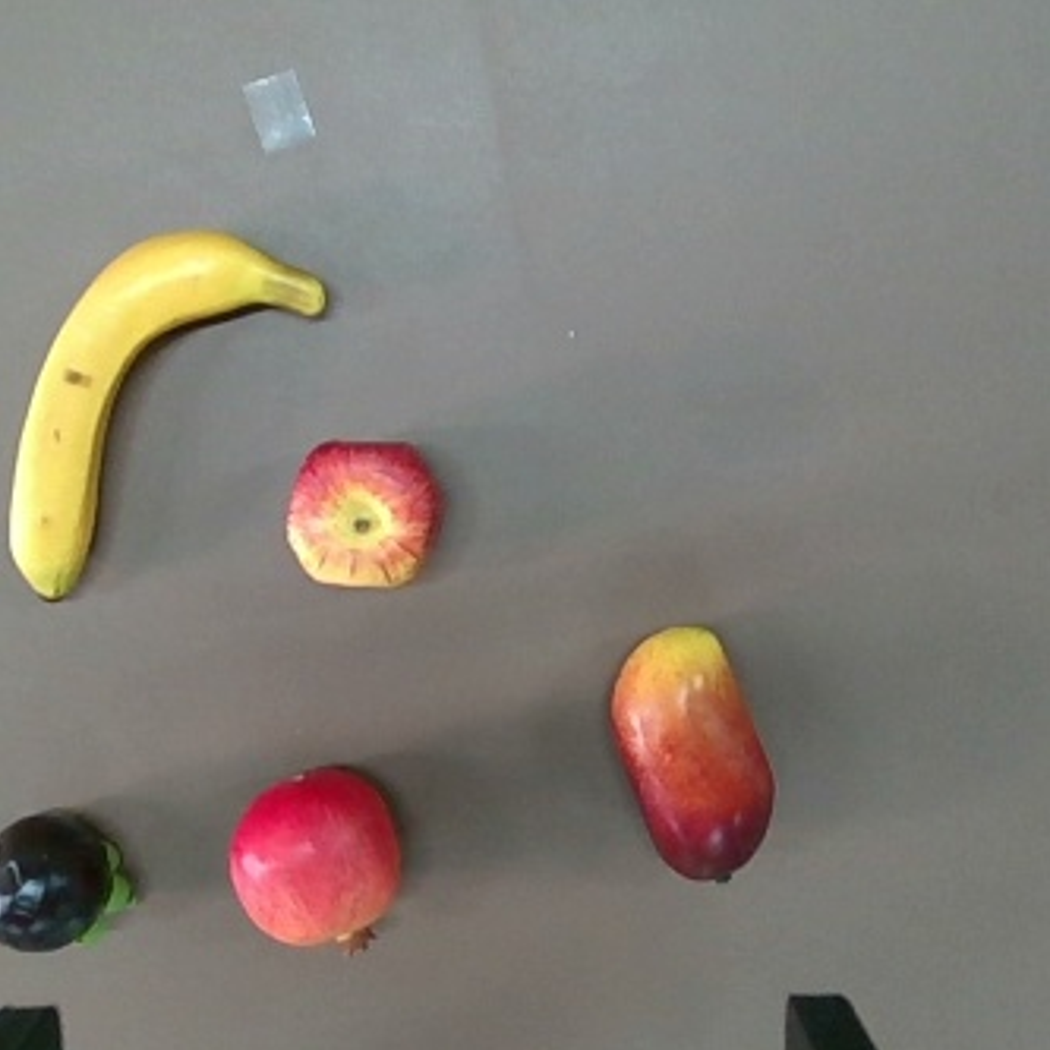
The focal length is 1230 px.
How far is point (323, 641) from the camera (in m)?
0.586
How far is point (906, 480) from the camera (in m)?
0.571
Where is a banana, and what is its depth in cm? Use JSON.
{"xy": [96, 389], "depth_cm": 52.2}
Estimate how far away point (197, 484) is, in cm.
56.9
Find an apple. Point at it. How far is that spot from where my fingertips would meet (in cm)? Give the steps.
Where the fingertips would meet: at (434, 1027), depth ≈ 16.4 cm
Apple: at (361, 515), depth ≈ 51.3 cm
Ahead = object depth - fingertip depth = 51.3 - 16.4 = 34.9 cm
Right of the fingertips ≈ -5.2 cm
Down from the fingertips ≈ -8.3 cm
Total distance = sqrt(ahead^2 + right^2 + down^2) = sqrt(34.9^2 + (-5.2)^2 + (-8.3)^2) = 36.2 cm
